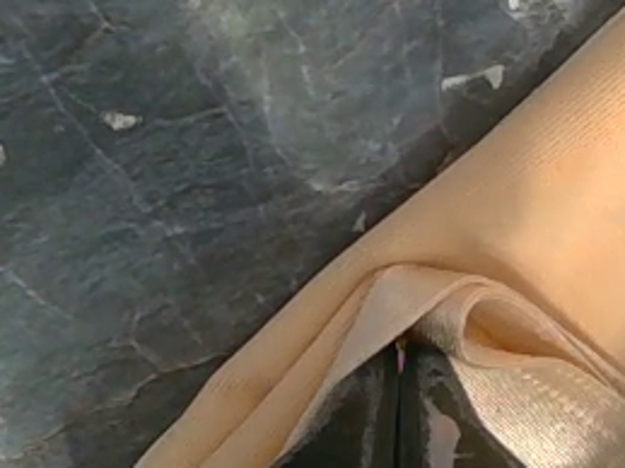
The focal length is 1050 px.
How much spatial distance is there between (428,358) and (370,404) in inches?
0.73

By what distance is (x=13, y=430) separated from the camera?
134 mm

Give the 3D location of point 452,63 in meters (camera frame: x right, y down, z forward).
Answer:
(0.017, -0.021, 0.127)

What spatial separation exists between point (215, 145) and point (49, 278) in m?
0.024

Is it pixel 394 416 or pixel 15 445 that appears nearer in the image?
pixel 394 416

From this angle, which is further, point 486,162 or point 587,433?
point 587,433

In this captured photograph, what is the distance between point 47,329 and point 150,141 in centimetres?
2.7

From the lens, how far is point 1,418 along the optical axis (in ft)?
0.434

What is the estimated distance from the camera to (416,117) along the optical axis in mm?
130

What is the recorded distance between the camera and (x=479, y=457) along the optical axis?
96mm

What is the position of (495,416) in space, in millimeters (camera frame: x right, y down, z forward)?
(30, 29, 166)

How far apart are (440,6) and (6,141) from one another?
0.166 feet

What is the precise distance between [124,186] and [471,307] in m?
0.052

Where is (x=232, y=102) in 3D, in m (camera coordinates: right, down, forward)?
(-0.009, -0.015, 0.118)

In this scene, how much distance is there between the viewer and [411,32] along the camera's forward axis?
0.399 feet

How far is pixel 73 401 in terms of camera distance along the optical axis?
0.135 metres

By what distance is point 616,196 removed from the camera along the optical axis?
0.149 meters

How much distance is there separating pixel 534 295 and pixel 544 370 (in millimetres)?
16

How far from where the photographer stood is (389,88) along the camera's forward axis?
0.125m

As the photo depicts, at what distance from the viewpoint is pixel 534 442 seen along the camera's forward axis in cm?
17.5

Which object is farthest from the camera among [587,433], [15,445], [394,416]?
[587,433]

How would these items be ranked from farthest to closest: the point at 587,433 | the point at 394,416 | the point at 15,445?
1. the point at 587,433
2. the point at 15,445
3. the point at 394,416
